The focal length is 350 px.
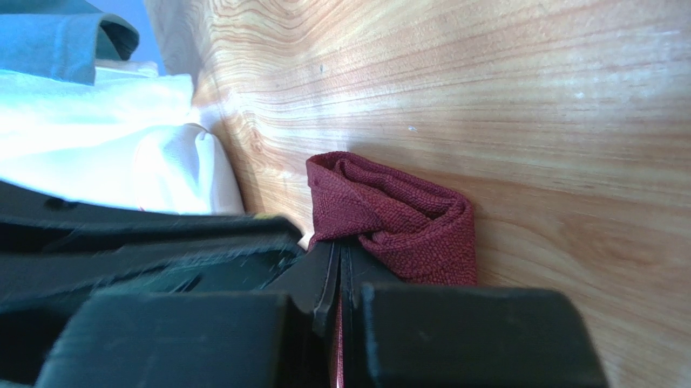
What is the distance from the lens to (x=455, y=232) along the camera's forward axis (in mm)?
96

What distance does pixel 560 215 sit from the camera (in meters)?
0.079

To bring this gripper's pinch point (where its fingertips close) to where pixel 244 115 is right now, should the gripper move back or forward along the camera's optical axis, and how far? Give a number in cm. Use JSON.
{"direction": "forward", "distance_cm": 11.8}

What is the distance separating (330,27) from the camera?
13.4 cm

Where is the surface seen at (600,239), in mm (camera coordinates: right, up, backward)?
(55, -10, -73)

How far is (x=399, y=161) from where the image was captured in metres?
0.123

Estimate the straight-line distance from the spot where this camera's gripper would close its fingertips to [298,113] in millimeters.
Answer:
71

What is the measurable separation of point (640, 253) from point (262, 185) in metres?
0.252

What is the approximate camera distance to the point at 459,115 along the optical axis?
0.311 ft

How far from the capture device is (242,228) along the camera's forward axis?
0.127 meters

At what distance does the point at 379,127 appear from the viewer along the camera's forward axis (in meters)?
0.127

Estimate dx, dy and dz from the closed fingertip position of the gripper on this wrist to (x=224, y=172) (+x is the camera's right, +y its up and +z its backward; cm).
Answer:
(-10.4, 3.5, -16.3)

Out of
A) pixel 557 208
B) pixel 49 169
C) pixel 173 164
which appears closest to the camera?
pixel 557 208

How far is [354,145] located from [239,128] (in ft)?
0.573

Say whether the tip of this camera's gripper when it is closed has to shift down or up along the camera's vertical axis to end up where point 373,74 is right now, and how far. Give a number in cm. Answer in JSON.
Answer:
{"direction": "up", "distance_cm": 5.8}

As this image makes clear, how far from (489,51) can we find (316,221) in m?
0.082

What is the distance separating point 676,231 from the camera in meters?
0.062

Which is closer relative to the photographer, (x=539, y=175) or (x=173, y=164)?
(x=539, y=175)

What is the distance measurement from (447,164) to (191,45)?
0.340 meters

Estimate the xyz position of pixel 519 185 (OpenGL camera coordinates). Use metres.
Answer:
(0.044, 0.002, -0.086)

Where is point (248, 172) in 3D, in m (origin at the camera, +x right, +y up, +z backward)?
(-0.083, 0.019, -0.312)

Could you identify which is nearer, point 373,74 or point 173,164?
point 373,74

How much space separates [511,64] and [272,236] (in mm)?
91

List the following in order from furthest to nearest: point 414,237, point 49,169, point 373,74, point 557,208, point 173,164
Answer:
point 49,169 → point 173,164 → point 373,74 → point 414,237 → point 557,208

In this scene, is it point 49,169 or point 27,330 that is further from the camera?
point 49,169

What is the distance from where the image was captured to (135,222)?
0.119 m

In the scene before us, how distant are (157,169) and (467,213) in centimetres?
29.3
